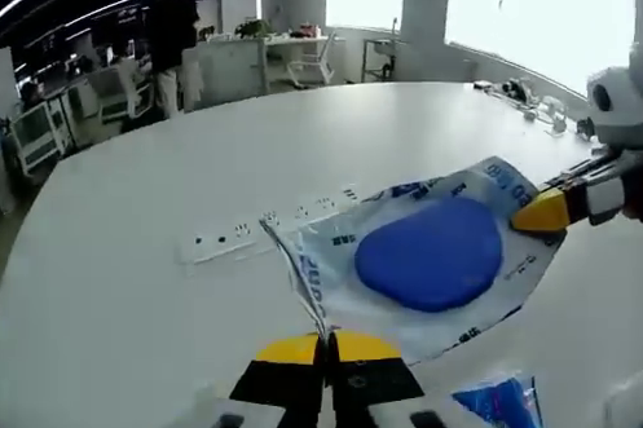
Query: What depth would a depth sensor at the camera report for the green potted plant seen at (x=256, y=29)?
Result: about 278.9 centimeters
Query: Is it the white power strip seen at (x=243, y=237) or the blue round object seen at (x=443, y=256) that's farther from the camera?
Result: the white power strip
